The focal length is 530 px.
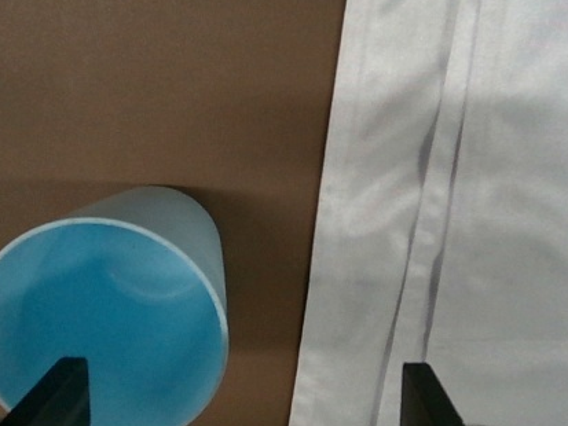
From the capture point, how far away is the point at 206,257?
0.175m

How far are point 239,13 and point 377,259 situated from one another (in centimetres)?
12.0

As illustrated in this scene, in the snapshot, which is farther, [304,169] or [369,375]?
[369,375]

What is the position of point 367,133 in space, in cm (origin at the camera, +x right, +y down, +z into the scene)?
(3.5, -3.3, 22.4)

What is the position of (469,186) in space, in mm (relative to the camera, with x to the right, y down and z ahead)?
(80, -12, 230)

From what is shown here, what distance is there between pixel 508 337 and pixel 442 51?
0.442 ft

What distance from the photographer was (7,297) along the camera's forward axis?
17.2 cm

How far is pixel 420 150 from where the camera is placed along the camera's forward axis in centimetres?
22.6

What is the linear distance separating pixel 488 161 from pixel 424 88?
1.67 inches

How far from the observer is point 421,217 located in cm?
23.3

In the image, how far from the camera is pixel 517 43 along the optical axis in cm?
21.4

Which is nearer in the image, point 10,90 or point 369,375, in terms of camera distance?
point 10,90

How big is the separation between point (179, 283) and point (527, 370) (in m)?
0.168

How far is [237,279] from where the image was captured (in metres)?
0.242

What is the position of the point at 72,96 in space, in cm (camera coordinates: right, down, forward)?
(-8.8, -4.8, 21.8)

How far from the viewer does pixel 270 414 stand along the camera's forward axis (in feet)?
0.857

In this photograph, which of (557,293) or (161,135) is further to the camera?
(557,293)

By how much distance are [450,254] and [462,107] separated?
0.065 m

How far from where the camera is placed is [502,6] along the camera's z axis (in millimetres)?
210

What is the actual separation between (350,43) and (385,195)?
0.066 metres

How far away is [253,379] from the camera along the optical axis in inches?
10.08
